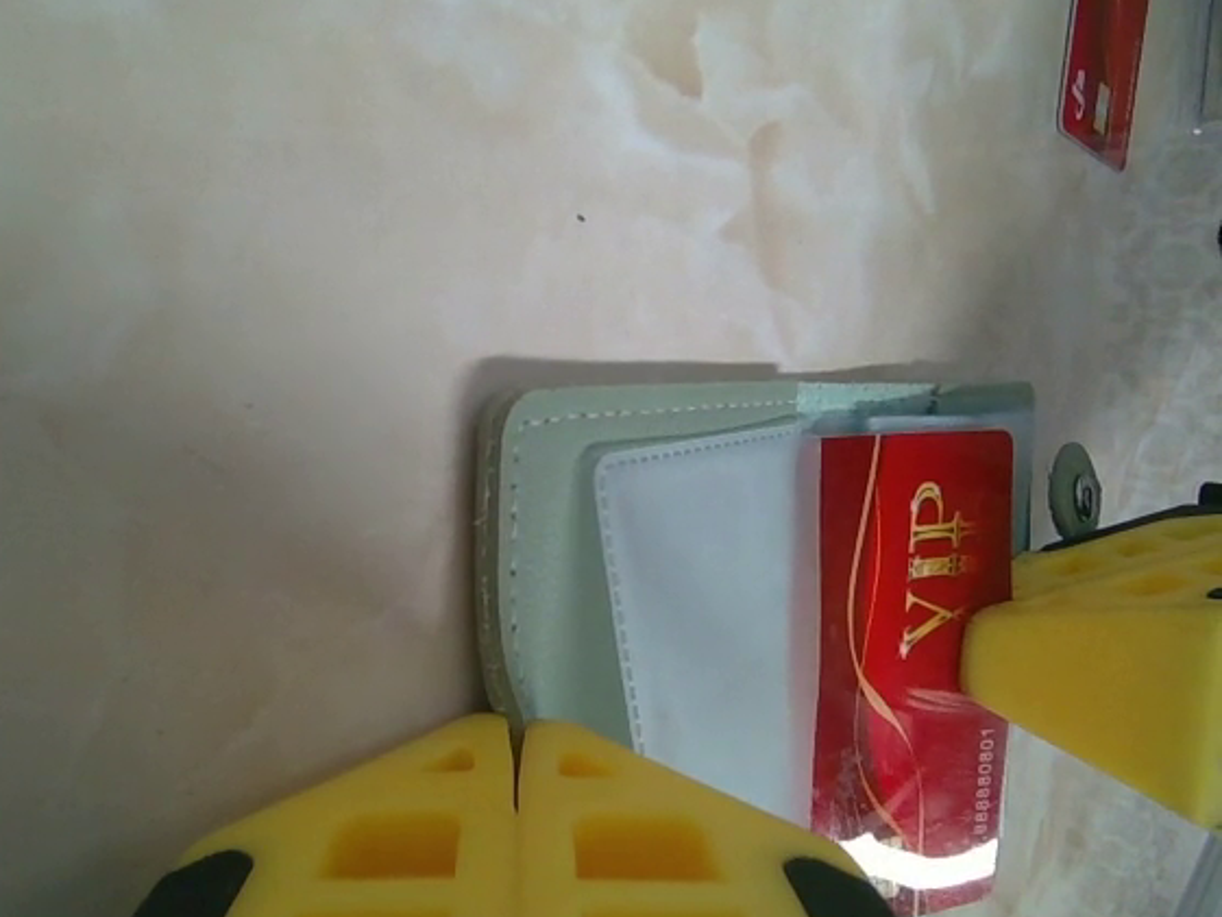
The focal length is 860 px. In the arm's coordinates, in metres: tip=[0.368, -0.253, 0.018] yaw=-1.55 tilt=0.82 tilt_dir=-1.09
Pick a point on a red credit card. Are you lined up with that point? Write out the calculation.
Red credit card: at (911, 641)
Going straight down, the gripper lands at: (499, 754)
Offset right in the image ≈ 0.080 m
Offset up in the image ≈ -0.003 m
Image right, in the arm's axes = (cos(yaw), sin(yaw)) = (cos(-1.55), sin(-1.55)) = (0.021, -1.000)
Image up, in the arm's axes = (-sin(yaw), cos(yaw)) = (1.000, 0.021)
Move = offset right × image right + offset up × image up = 0.080 × (0.021, -1.000) + (-0.003) × (1.000, 0.021) = (-0.001, -0.080) m
Goal = tip + move = (0.368, -0.253) + (-0.001, -0.080) = (0.367, -0.333) m
Distance to move = √((-0.001)² + (-0.080)²) = 0.080 m
Lined up (within 0.02 m)? 0.080 ≥ 0.02, so no
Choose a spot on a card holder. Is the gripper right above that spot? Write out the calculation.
Card holder: at (558, 554)
Going straight down, the gripper lands at: (499, 754)
Offset right in the image ≈ 0.005 m
Offset up in the image ≈ 0.023 m
Image right, in the arm's axes = (cos(yaw), sin(yaw)) = (cos(-1.55), sin(-1.55)) = (0.021, -1.000)
Image up, in the arm's axes = (-sin(yaw), cos(yaw)) = (1.000, 0.021)
Move = offset right × image right + offset up × image up = 0.005 × (0.021, -1.000) + 0.023 × (1.000, 0.021) = (0.023, -0.005) m
Goal = tip + move = (0.368, -0.253) + (0.023, -0.005) = (0.391, -0.258) m
Distance to move = √(0.023² + (-0.005)²) = 0.024 m
Lined up (within 0.02 m)? 0.024 ≥ 0.02, so no
